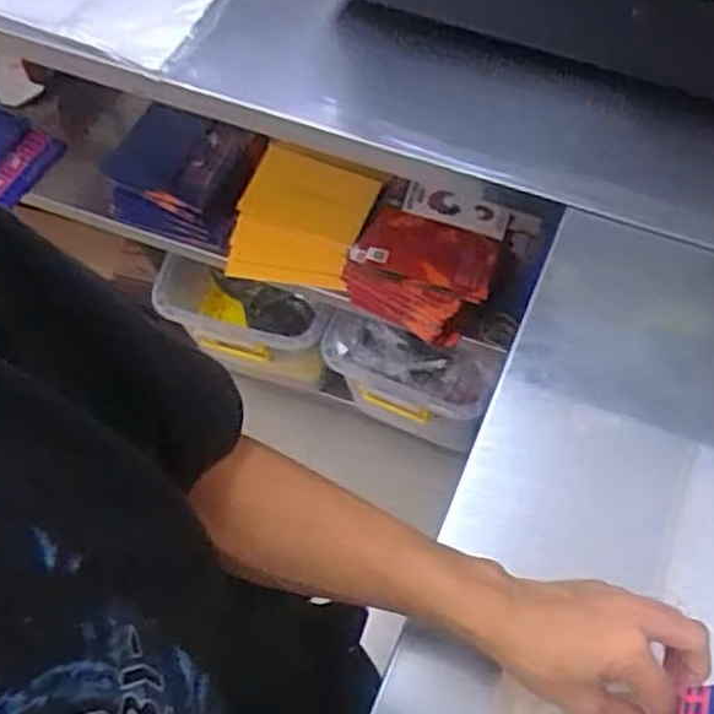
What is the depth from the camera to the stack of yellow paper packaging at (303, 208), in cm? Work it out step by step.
Edge pixels: (314, 154), (267, 283)
True span across the view ≈ 18.6 cm
Span in pixels = √((314 − 267)² + (283 − 154)²) = 137 px
Focal length ≈ 790 px
Distance from the camera = focal length × true span ÷ span in pixels = 790 × 18.6 ÷ 137 = 107.3 cm
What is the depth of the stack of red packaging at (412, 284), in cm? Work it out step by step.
Edge pixels: (352, 246), (486, 302)
True span across the view ≈ 18.9 cm
Span in pixels = √((486 − 352)² + (302 − 246)²) = 145 px
Distance from the camera = focal length × true span ÷ span in pixels = 790 × 18.9 ÷ 145 = 103.0 cm
